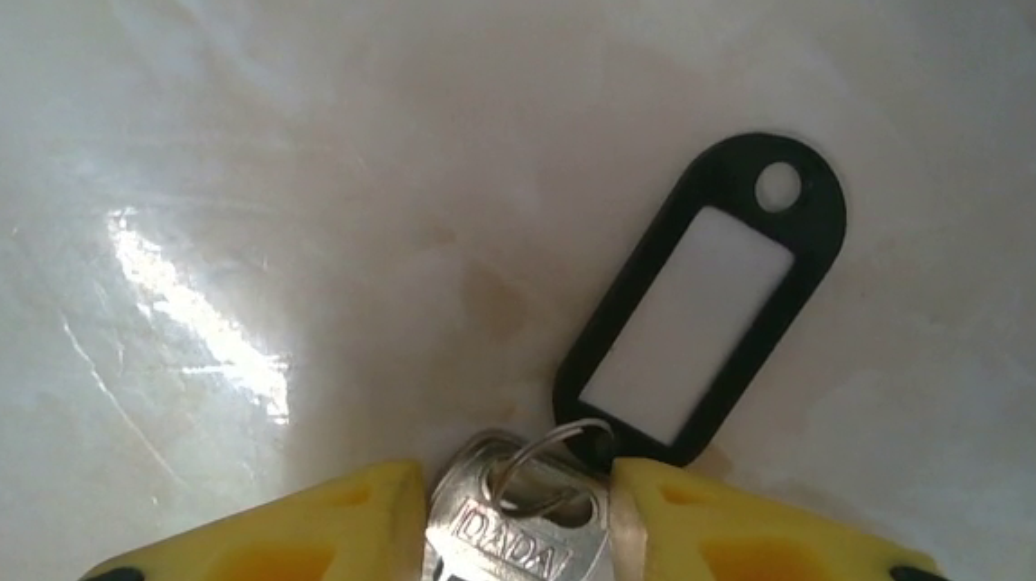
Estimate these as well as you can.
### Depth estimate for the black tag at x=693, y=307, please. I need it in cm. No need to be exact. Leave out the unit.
9

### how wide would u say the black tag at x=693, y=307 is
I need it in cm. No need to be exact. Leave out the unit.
2

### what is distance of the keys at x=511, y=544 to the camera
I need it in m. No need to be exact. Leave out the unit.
0.10

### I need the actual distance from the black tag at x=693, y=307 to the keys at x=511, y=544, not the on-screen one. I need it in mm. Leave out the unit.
42

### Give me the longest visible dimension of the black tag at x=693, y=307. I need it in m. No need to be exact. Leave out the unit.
0.04

